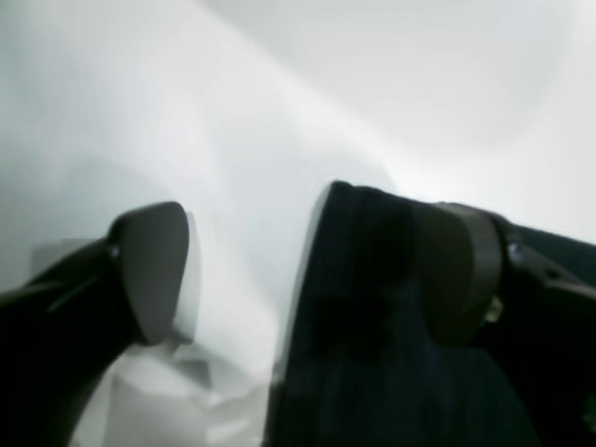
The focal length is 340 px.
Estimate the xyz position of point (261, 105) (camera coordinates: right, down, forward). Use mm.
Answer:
(-14, -44, 128)

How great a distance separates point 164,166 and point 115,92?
0.112 feet

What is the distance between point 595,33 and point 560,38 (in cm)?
1.5

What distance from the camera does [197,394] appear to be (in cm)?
12.1

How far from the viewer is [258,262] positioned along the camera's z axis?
125 millimetres

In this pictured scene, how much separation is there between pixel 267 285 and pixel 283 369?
1.23 inches

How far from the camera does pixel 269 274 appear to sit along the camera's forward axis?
0.124m

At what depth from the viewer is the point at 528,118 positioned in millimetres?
129

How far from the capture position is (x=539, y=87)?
0.426 ft

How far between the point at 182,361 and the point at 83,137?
0.090 metres

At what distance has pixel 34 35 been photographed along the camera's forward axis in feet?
0.422

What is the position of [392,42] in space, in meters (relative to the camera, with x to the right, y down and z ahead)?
(0.036, -0.070, 0.130)

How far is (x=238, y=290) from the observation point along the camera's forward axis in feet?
0.407

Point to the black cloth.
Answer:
(361, 323)

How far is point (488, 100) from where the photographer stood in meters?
0.129
